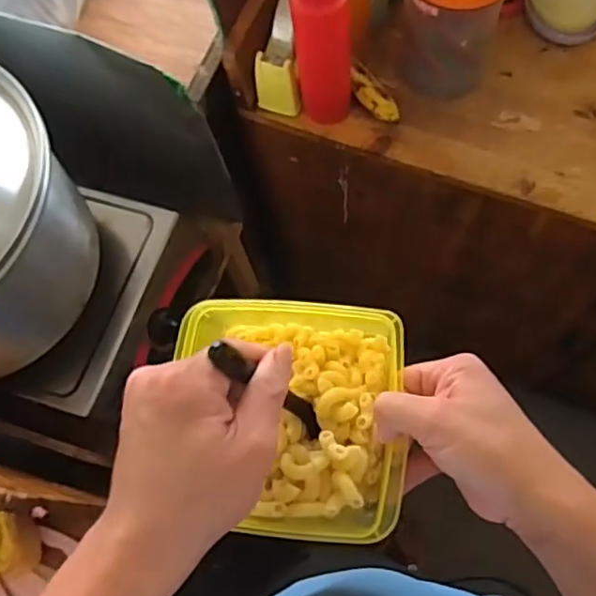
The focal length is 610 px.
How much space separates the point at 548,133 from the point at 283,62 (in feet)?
1.17

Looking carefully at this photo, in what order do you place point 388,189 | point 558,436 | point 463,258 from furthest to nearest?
point 558,436 > point 463,258 > point 388,189

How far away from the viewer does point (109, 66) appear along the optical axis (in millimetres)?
683

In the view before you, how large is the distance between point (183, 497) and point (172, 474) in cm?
1.2

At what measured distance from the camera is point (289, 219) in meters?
1.11

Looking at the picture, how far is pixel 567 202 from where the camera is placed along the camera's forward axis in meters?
0.75

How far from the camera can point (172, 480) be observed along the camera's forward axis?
288mm

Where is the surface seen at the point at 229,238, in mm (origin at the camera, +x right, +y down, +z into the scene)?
(-98, -86, 920)

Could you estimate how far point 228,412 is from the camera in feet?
1.02

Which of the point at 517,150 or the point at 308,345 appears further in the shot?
the point at 517,150

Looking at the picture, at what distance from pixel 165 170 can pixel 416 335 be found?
666mm

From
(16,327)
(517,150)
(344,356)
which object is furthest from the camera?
(517,150)

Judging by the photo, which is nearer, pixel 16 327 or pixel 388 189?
pixel 16 327

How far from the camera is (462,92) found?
0.83 m

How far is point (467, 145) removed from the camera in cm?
80.3

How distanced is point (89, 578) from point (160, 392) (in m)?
0.09

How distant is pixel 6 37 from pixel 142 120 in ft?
0.48

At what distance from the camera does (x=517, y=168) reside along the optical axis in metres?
0.78

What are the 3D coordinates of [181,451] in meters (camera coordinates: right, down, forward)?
(-0.054, 0.072, 0.290)

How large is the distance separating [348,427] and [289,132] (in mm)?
562

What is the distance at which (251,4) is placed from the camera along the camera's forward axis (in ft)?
2.50

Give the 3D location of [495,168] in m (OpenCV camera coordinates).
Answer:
(0.258, -0.169, 0.783)

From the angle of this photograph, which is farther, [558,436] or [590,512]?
[558,436]
